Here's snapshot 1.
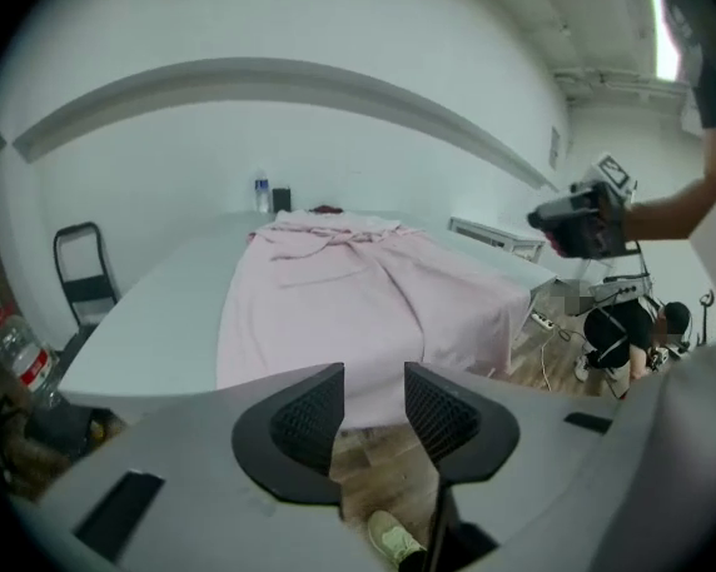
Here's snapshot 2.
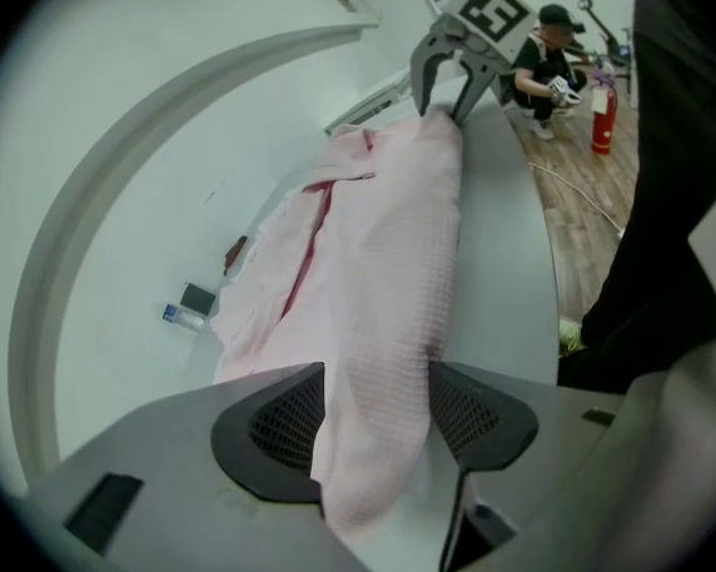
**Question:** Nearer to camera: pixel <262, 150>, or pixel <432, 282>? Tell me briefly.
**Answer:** It looks like pixel <432, 282> is nearer.

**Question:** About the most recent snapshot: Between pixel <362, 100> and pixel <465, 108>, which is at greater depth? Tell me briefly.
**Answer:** My answer is pixel <362, 100>.

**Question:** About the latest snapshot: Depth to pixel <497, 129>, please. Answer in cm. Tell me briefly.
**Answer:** Approximately 15.0 centimeters.

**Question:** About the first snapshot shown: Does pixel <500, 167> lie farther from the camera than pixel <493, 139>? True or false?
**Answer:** True

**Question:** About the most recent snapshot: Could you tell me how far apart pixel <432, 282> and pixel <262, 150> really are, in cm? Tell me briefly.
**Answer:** I'd say 113.9 centimeters.

